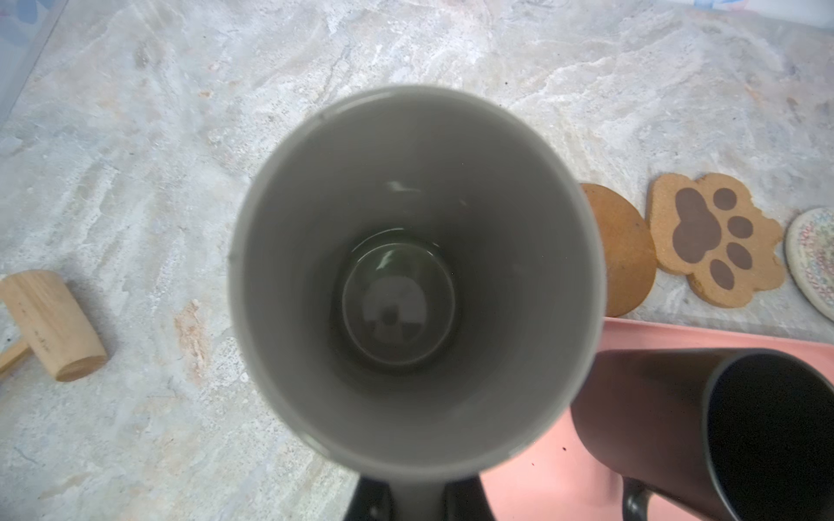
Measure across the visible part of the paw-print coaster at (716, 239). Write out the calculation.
Actual span ≈ 11.7 cm
Edges: (714, 172), (717, 305)
Apparent span = √((717 − 714)² + (305 − 172)²) = 133 px
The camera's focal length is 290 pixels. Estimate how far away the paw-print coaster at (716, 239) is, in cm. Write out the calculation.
Depth = focal length × actual span ÷ apparent span = 290 × 11.7 ÷ 133 = 25.5 cm
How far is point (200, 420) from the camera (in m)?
0.203
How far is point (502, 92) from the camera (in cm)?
28.6
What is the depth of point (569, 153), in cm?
27.4
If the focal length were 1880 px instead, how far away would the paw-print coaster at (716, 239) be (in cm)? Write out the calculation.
Depth = focal length × actual span ÷ apparent span = 1880 × 11.7 ÷ 133 = 165.4 cm
